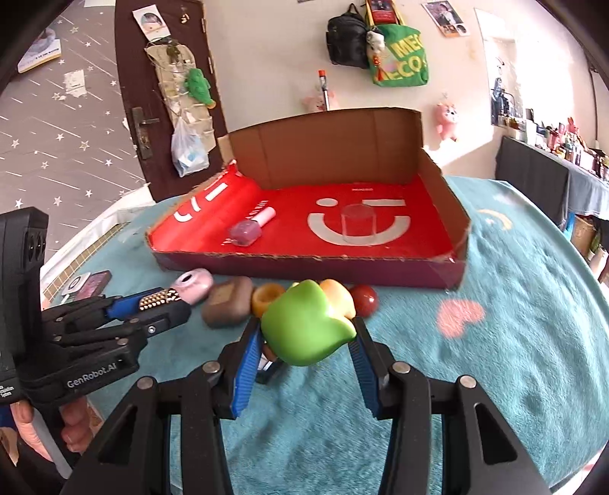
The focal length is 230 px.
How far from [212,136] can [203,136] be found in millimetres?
113

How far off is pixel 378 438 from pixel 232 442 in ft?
0.304

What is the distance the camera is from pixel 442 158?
1.180 metres

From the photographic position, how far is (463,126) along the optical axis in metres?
1.001

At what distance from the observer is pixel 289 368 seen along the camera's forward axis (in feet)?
0.518

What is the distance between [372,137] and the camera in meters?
0.339

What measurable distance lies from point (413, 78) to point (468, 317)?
129.6cm

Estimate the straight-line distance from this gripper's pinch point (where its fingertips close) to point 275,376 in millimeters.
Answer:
56

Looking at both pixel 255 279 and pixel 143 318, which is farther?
pixel 255 279

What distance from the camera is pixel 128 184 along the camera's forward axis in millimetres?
667

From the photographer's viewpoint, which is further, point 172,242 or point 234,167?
point 234,167

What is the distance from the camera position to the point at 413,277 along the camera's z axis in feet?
0.593

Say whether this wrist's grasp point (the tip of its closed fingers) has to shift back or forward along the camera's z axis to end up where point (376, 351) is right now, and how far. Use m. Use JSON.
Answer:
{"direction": "back", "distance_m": 0.046}

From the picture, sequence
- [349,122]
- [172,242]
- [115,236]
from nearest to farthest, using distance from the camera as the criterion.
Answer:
1. [172,242]
2. [349,122]
3. [115,236]

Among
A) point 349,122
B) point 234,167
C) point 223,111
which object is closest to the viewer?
point 349,122

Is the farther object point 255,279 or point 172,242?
point 172,242

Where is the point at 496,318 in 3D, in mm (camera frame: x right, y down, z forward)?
(164, 46, 145)

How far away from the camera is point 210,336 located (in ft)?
0.626

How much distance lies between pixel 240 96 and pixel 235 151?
1200 mm

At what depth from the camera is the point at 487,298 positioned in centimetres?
16.5

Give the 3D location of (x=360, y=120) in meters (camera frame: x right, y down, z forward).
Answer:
(0.091, -0.238, 0.326)

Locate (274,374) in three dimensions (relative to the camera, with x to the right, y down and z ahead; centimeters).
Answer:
(-2.2, 7.8, 15.3)

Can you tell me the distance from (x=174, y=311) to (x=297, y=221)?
21.2 cm

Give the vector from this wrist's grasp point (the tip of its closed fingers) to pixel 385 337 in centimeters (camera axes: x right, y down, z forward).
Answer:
(6.0, 1.9, 3.5)

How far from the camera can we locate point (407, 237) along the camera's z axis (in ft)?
0.832

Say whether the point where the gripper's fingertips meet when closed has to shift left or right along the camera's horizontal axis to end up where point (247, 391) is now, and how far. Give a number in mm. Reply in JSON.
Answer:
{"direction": "left", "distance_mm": 23}

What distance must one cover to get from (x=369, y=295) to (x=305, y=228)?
15.4cm
